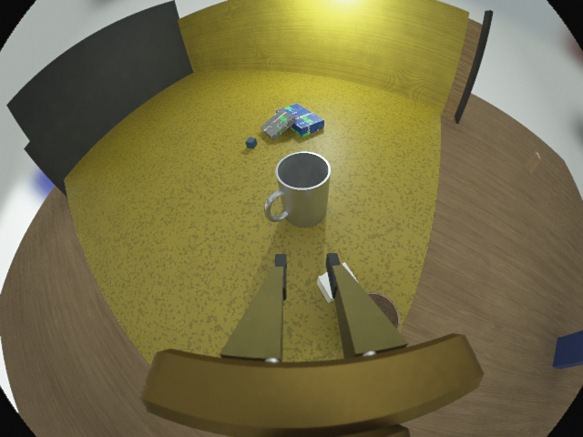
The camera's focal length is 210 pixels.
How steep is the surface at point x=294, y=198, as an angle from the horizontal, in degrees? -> 90
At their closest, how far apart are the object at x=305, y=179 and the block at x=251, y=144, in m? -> 0.182
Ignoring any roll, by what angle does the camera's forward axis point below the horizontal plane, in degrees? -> 57
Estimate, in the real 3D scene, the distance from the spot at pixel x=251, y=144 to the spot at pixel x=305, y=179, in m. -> 0.198
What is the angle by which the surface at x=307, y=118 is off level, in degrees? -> 0
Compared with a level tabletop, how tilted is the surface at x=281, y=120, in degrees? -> 23
